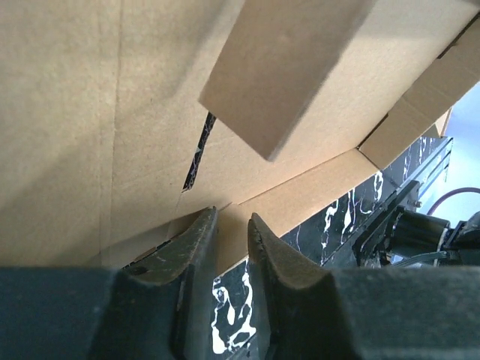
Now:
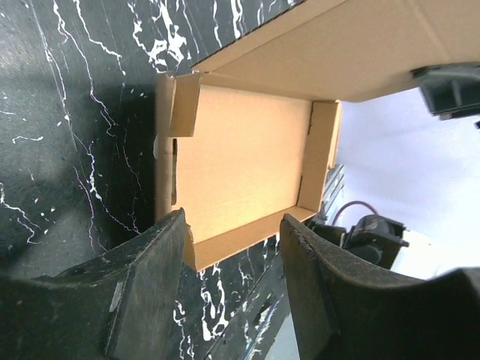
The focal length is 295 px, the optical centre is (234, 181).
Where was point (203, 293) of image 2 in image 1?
[216, 290]
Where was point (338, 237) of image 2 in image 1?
[437, 232]
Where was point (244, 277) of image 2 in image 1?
hidden
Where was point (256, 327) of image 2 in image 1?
hidden
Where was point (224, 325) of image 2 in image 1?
[249, 333]
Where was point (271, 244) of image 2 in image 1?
[335, 230]
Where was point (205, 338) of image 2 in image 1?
[216, 350]
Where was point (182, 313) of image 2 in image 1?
hidden
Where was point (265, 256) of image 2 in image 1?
[324, 244]
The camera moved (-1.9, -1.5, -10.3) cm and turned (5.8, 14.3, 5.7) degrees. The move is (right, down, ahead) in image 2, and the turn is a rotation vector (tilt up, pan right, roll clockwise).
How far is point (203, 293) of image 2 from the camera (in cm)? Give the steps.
Match in image 1: (216, 290)
Lens distortion: small
Corrected for the turn = (216, 290) rotated by (-5.8, -14.3, -5.7) degrees = (151, 337)
Parallax in x = 151 - 203 = -52 px
Pixels from centre = 151 - 234 = -83 px
Depth = (focal length * move right - pixels from centre * move ahead) / parallax = (295 * (-1.9) - (-83) * (-10.3)) / (-52) = (-560.5 - 854.9) / (-52) = -1415.4 / (-52) = 27.2 cm
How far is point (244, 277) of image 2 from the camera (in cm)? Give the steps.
Match in image 1: hidden, so can't triangulate
Depth by eye ≈ 33.7 cm
